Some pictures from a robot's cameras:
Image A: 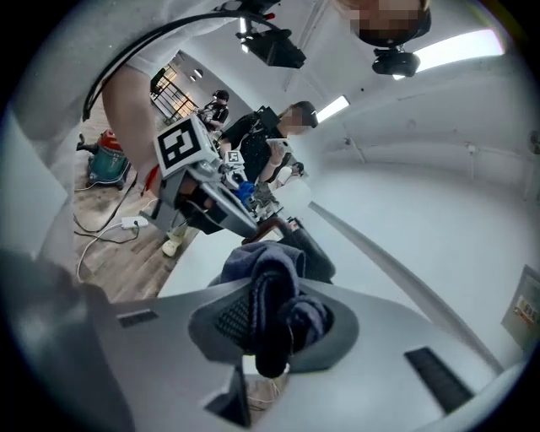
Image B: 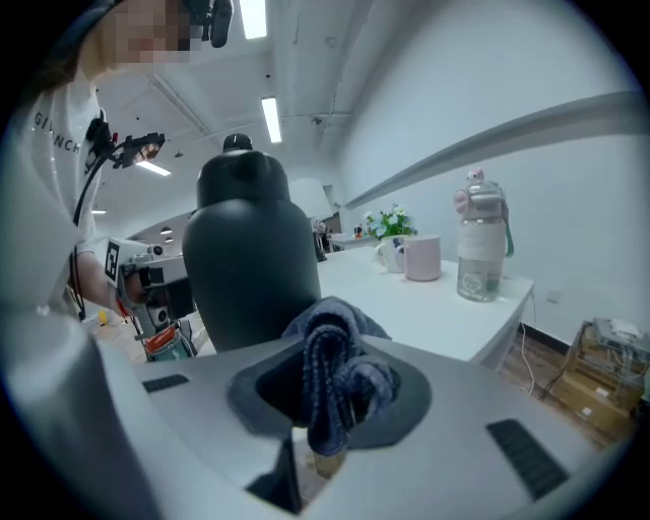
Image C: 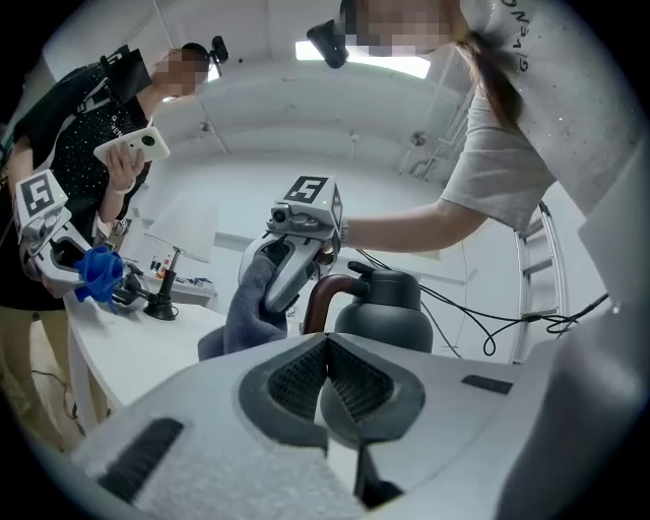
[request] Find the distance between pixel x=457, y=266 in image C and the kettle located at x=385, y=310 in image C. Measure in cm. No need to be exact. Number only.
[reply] 246
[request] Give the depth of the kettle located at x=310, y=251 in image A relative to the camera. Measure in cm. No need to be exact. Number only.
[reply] 16
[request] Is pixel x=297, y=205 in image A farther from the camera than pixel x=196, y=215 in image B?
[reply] Yes
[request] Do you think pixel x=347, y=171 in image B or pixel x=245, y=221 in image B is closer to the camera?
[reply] pixel x=245, y=221 in image B
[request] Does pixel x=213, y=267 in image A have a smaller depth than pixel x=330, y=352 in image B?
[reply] No
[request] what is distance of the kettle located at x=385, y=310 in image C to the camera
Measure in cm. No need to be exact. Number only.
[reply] 16
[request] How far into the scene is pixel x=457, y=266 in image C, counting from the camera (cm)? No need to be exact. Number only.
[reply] 181
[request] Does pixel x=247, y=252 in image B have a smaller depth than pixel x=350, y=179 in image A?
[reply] Yes
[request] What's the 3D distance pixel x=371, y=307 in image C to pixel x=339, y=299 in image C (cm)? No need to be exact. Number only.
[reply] 161
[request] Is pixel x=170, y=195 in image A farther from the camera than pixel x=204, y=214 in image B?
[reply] Yes
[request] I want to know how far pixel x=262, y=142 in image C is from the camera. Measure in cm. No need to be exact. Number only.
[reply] 219
